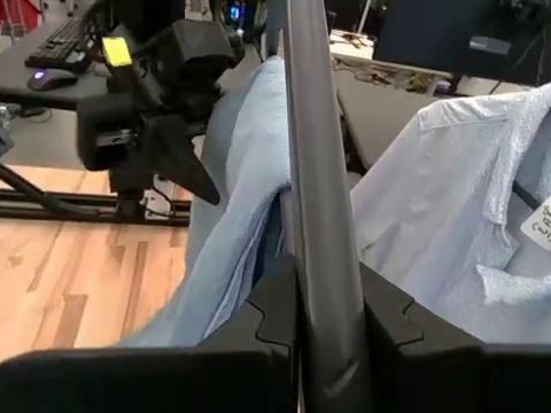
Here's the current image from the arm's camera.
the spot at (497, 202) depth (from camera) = 15.4 inches
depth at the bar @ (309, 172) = 3.4 inches
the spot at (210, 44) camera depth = 11.5 inches
